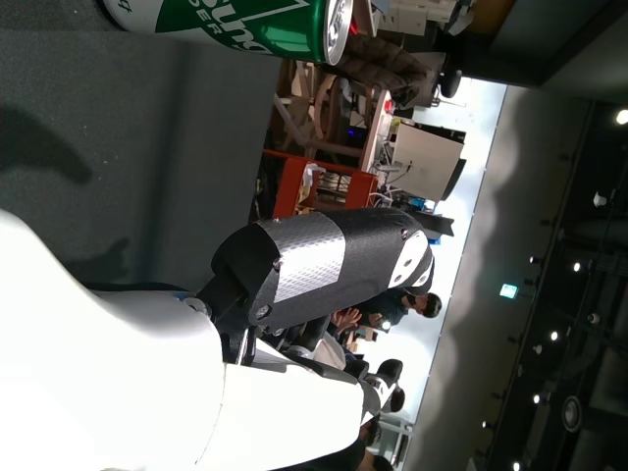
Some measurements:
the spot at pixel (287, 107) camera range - 2.28 metres
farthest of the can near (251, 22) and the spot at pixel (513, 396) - the spot at pixel (513, 396)
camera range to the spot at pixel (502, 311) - 4.99 metres
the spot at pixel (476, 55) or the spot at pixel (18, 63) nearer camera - the spot at pixel (18, 63)
